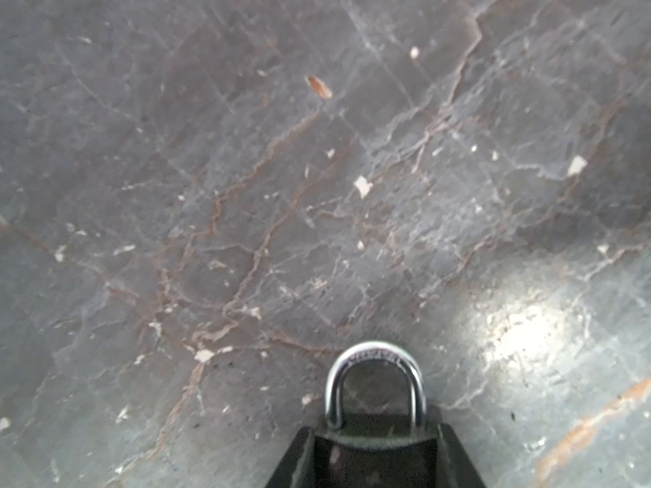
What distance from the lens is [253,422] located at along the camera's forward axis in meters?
0.10

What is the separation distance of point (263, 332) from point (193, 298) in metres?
0.02

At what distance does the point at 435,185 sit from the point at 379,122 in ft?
0.07

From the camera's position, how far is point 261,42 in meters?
0.09

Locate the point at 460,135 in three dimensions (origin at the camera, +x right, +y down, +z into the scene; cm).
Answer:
(3.4, -2.5, 8.1)

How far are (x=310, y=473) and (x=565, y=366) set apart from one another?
71 millimetres

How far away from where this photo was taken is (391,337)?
9.1 centimetres

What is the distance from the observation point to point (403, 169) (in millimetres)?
85

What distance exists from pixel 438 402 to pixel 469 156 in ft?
0.21

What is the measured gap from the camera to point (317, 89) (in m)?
0.09

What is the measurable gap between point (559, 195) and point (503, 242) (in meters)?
0.02

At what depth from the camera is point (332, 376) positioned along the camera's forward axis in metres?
0.09

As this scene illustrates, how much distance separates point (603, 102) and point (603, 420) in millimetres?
78

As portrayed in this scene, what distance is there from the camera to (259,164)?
0.302 ft

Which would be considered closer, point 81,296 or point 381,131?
point 381,131

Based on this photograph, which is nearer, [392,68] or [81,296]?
[392,68]

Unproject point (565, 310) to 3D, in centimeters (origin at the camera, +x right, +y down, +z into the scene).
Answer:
(6.3, 1.6, 8.0)

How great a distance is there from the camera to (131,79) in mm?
96

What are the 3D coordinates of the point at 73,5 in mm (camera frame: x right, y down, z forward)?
(-62, -56, 97)

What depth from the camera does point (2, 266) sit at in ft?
0.37
